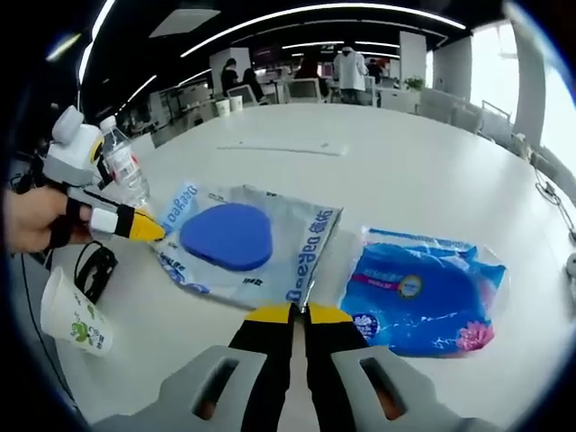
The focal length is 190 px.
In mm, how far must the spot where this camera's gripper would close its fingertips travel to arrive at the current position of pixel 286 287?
20

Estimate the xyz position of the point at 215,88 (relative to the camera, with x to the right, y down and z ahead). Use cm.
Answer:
(-224.9, -360.6, 396.7)

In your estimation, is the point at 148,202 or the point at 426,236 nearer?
the point at 426,236

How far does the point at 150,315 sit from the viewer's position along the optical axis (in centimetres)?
11.9

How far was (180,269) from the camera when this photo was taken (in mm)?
150

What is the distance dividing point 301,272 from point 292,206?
7.6cm

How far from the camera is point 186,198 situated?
0.218 meters

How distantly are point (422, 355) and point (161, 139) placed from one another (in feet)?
17.709

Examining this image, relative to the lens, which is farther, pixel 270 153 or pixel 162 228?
pixel 270 153

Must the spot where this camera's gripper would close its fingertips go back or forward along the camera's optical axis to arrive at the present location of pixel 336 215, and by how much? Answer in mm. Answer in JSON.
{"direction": "forward", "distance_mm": 38}

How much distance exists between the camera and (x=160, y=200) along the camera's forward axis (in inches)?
10.39

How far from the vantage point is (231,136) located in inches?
18.61

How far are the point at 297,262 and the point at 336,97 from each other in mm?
3136

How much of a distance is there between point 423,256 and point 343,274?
2.54 inches

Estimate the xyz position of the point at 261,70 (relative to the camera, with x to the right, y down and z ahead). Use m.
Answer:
(-0.644, -2.683, 2.608)

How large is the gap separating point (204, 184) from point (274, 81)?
3.431m

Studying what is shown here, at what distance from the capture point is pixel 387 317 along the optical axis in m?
0.106

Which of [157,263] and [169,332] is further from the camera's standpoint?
[157,263]

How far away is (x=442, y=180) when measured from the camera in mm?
233

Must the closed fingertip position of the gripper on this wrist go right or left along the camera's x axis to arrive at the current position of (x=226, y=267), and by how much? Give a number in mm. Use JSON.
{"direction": "left", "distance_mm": 72}

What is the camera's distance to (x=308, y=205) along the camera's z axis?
7.54 inches

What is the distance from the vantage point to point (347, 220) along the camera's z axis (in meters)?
0.189

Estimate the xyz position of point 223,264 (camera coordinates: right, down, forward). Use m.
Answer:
(-0.063, 0.038, 0.151)

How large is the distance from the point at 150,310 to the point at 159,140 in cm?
523.3

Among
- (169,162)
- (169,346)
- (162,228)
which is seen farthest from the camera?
(169,162)

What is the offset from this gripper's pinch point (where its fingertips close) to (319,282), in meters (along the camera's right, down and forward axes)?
(0.006, -0.007, 0.013)

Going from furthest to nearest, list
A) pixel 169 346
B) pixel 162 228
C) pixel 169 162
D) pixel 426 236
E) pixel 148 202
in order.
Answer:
pixel 169 162 → pixel 148 202 → pixel 162 228 → pixel 426 236 → pixel 169 346
